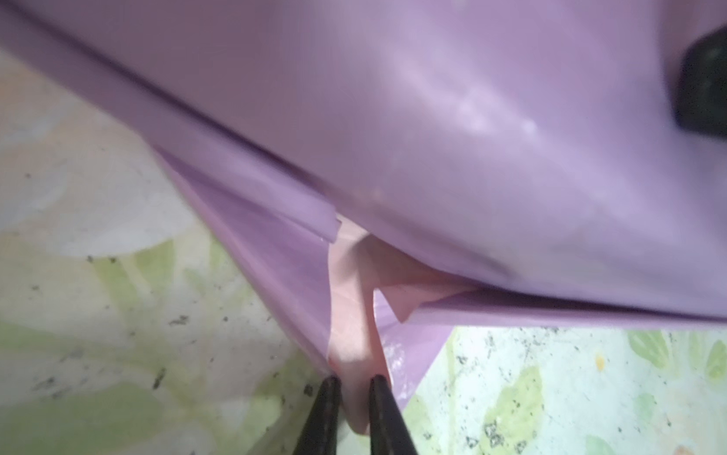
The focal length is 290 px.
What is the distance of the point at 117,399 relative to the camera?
0.075 m

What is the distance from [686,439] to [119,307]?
30.2 centimetres

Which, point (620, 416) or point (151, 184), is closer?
point (151, 184)

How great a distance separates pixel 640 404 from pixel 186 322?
23.5 cm

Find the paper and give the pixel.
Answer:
(490, 135)

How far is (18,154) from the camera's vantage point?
0.072 m

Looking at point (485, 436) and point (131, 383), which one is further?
point (485, 436)

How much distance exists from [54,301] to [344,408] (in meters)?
0.086

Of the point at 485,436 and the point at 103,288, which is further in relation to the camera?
the point at 485,436

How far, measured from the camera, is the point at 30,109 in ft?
0.243

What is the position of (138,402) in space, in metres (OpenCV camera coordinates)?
(-0.061, 0.044, 0.077)

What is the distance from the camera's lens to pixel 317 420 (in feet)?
0.241

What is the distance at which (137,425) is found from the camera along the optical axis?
7.7 centimetres

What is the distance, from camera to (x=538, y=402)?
0.137 meters

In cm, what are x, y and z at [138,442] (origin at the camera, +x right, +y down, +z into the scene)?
(-6.0, 5.3, 7.6)

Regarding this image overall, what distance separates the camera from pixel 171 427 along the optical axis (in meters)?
0.079

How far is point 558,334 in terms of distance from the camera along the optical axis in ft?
0.485
